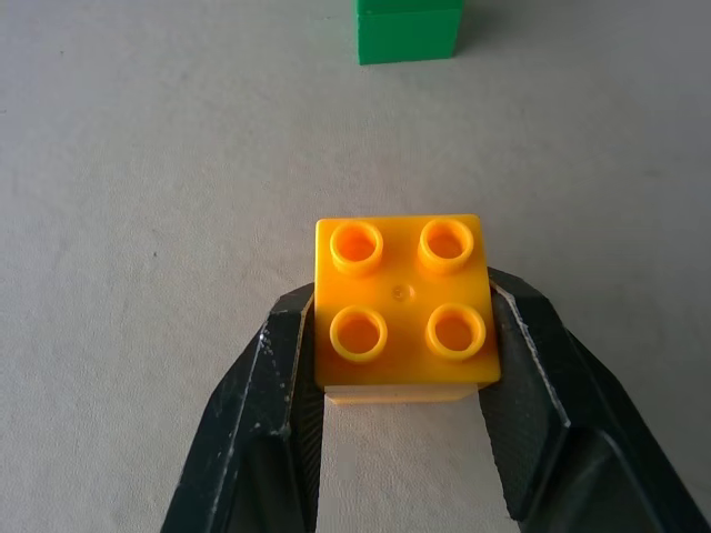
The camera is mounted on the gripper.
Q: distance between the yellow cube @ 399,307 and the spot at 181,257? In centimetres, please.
About 9 cm, straight-line.

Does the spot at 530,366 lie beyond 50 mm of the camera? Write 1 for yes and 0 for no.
1

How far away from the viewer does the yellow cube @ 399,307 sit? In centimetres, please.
Roughly 8 cm from the viewpoint.

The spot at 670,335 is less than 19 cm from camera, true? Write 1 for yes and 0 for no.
1

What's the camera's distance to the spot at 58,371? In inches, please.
It's about 5 in away.

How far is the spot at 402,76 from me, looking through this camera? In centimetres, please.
About 16 cm from the camera.

